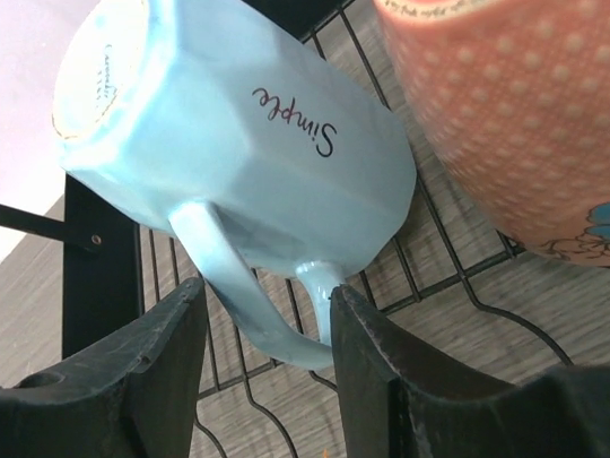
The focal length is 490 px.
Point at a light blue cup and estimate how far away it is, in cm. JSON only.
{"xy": [229, 140], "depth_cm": 13.1}
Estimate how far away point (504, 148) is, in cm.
9.6
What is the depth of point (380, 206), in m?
0.17
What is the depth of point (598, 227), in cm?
11.6
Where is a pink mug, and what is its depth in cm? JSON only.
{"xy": [575, 59], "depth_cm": 7.5}
